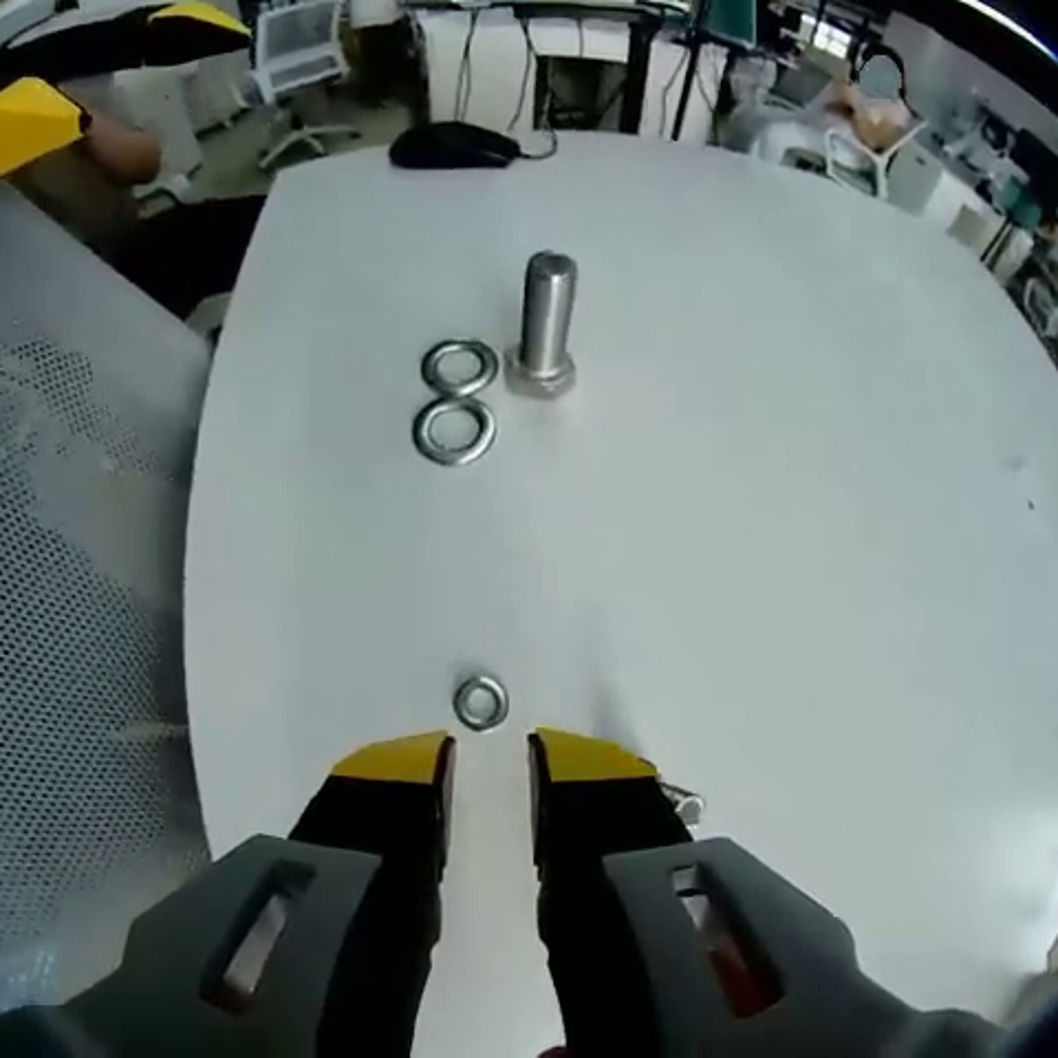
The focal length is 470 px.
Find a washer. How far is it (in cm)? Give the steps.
Pixel: (457, 347)
Opposite edges: (422, 368), (499, 368)
Apparent span = 499 - 422 = 77 px
Physical span ≈ 3.7 cm
Depth = focal length × physical span / apparent span = 470 × 3.7 / 77 = 22.6 cm
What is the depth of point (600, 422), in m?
0.201
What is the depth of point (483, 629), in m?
0.168
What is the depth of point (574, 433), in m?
0.199
